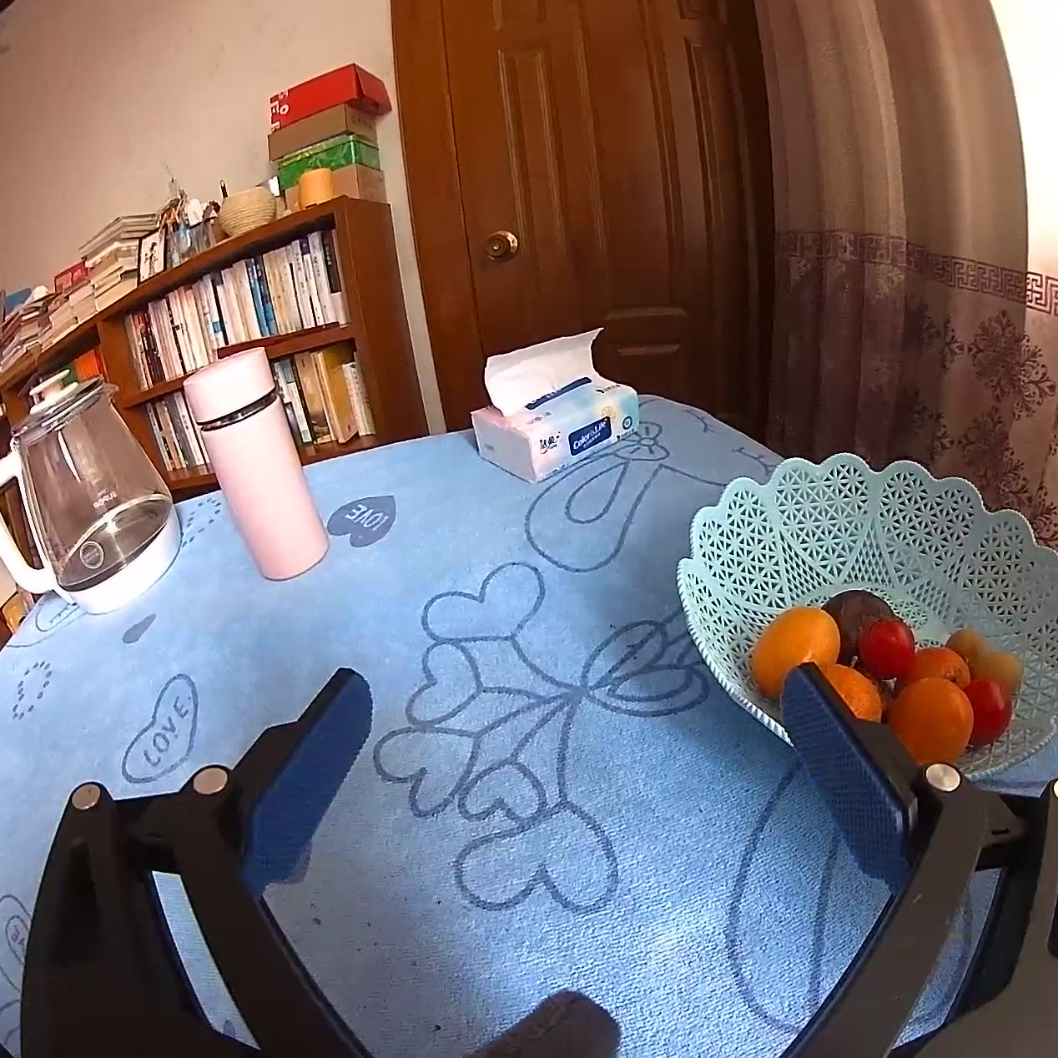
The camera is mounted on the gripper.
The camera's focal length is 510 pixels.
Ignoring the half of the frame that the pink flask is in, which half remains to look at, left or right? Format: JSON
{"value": "right"}

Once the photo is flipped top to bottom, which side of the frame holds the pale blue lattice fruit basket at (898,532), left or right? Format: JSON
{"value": "right"}

